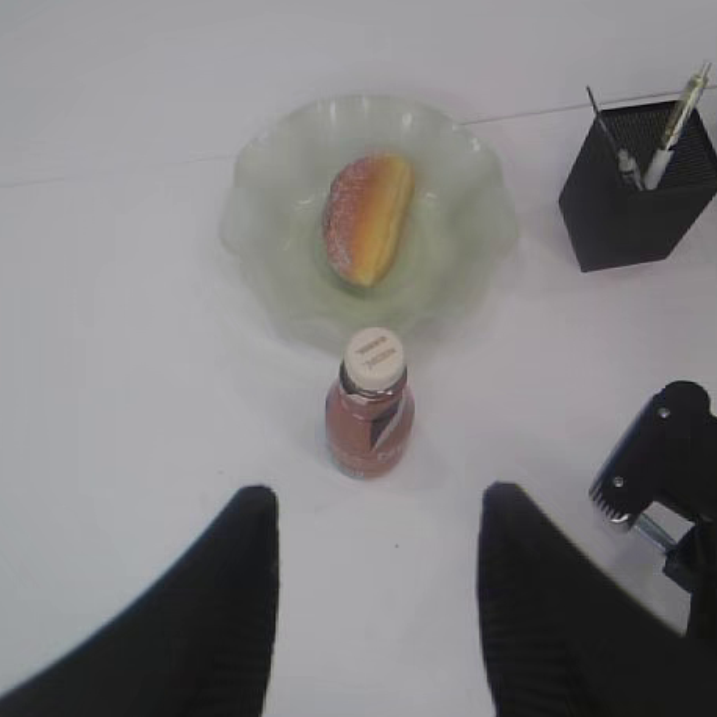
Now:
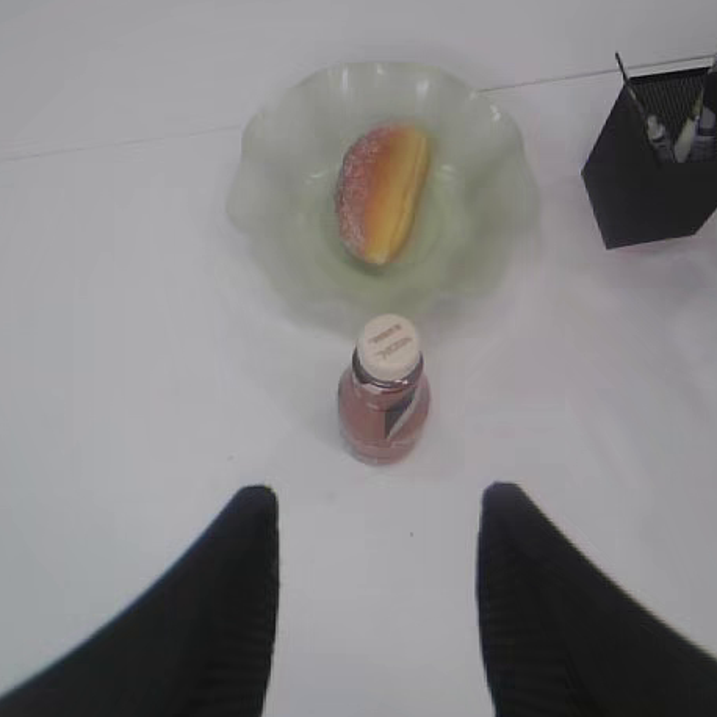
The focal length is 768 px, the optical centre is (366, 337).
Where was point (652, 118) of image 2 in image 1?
[622, 151]
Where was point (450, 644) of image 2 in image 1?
[434, 651]
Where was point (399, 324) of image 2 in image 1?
[385, 336]
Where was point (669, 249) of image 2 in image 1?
[641, 273]
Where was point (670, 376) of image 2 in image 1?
[644, 393]
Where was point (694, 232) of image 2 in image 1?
[665, 256]
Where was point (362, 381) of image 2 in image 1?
[349, 391]
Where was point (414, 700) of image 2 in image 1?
[399, 707]
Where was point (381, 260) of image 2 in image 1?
[367, 282]
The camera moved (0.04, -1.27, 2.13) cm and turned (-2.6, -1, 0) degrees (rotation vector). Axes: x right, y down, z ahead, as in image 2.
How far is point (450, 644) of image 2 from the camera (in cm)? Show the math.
Match in image 1: (434, 651)
Lens distortion: small
With the camera's turn undone = (434, 651) rotated by (2.6, 1, 0) degrees = (446, 612)
Disparity in y = 612 - 644 = -32 px
Pixels from centre = 612 - 337 = 275 px
Depth = (focal length × move down - pixels from centre × move ahead) / disparity = (768 × (-1.27) - 275 × 2.13) / (-32) = (-975.36 - 585.75) / (-32) = -1561.11 / (-32) = 48.8 cm
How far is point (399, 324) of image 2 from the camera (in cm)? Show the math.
Match in image 1: (385, 336)
Lens distortion: small
With the camera's turn undone = (385, 336) rotated by (2.6, 1, 0) degrees = (398, 301)
Disparity in y = 301 - 324 = -23 px
Pixels from centre = 301 - 337 = -36 px
Depth = (focal length × move down - pixels from centre × move ahead) / disparity = (768 × (-1.27) - (-36) × 2.13) / (-23) = (-975.36 - (-76.68)) / (-23) = -898.68 / (-23) = 39.1 cm
